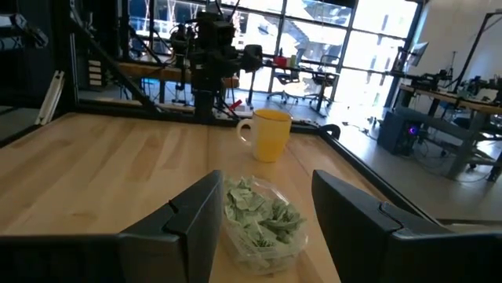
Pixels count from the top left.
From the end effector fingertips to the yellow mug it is 41.8 cm.
